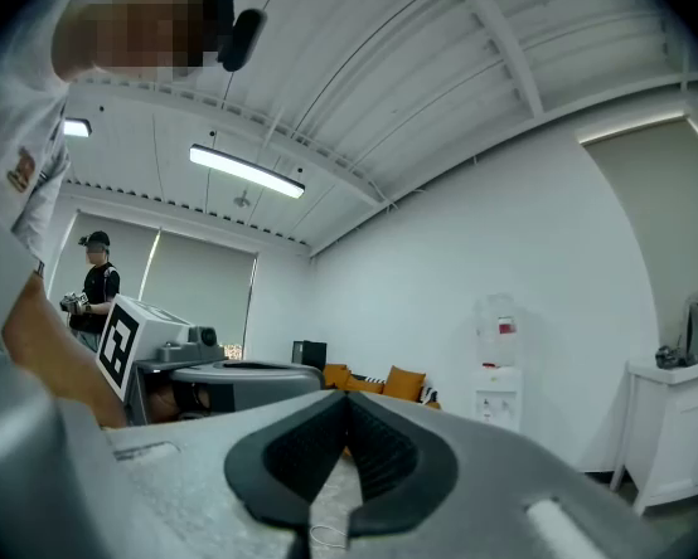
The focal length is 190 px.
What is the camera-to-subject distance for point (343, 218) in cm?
290.5

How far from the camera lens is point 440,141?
162.4 centimetres

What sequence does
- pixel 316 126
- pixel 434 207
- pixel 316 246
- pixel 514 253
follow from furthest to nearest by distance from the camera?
pixel 316 246
pixel 434 207
pixel 316 126
pixel 514 253

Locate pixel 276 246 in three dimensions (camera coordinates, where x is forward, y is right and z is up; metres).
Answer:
(3.274, -1.297, 0.610)

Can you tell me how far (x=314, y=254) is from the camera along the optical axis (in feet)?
11.707

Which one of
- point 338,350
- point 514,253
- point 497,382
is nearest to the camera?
point 497,382

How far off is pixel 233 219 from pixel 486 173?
11.608 ft

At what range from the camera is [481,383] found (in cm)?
90.5

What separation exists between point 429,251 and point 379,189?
1.092 meters

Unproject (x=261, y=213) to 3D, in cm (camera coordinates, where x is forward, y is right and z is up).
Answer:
(275.8, -136.4, 104.9)

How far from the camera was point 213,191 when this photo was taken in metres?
2.246

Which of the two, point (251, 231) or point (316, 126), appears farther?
point (251, 231)

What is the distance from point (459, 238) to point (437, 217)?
370mm

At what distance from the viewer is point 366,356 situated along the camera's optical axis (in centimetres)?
212.5

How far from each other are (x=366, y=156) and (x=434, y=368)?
88.62 inches

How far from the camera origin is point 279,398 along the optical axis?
0.101 metres

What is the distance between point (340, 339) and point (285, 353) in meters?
1.156

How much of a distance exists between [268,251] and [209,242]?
103.3cm

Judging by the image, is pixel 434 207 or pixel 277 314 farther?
pixel 277 314

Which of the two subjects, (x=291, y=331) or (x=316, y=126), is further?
(x=291, y=331)

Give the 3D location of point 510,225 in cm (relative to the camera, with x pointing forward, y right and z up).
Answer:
(124.8, 131.4, 45.9)

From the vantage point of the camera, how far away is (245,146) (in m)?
1.703

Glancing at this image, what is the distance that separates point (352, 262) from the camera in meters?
2.776
